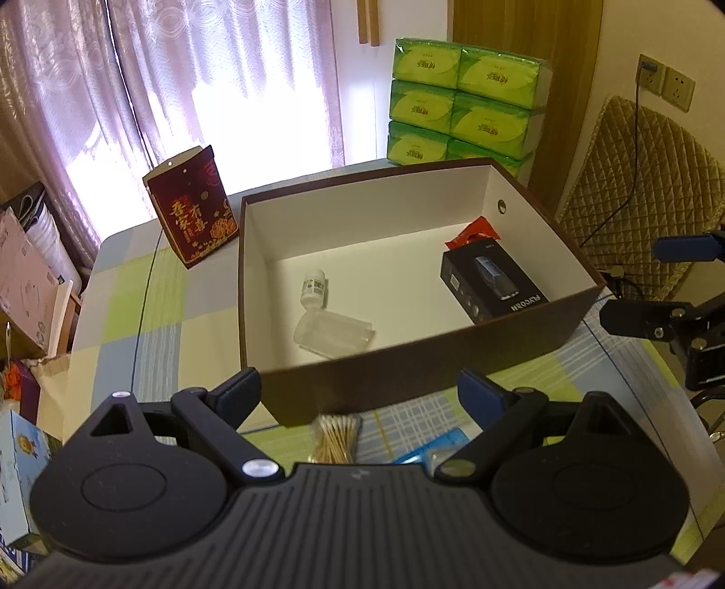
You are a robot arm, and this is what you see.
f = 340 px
Question: Let me check the distance from the red packet at pixel (474, 232) to the black shaver box at pixel (493, 282). (in m) Roughly is fine.
Answer: 0.10

Question: How far off is the dark red gift bag at pixel (191, 211) from whoever took this picture, in m? Roughly is fine.
Answer: 0.42

Question: What distance separates the red packet at pixel (474, 232) from the camera, in m? Roughly is fine.
Answer: 0.44

Question: Between the small white bottle at pixel (314, 288) and the surface at (302, 107), which is at greater depth?
Answer: surface at (302, 107)

Question: Figure out whether the surface at (579, 190) or the surface at (619, 214) is nearer the camera.
Answer: surface at (619, 214)

Question: Of the surface at (440, 195) and the black shaver box at pixel (493, 282), which has the smaller depth?
Answer: black shaver box at pixel (493, 282)

Question: Depth reading at the blue packet at pixel (434, 446), in m? Roughly is fine.
Answer: 0.28

Question: From the viewpoint of this shot, is the surface at (336, 241) under 0.29 m away?
Answer: no

